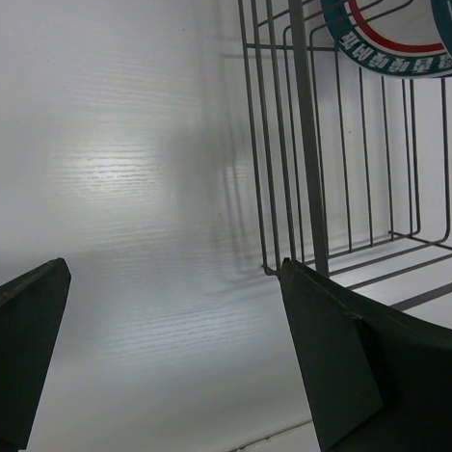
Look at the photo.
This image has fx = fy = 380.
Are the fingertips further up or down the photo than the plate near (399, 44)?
Down.
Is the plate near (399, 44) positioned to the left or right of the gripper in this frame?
Right.
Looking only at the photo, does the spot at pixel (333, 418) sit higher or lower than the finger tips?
Lower.
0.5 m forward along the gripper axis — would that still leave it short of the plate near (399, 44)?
No.
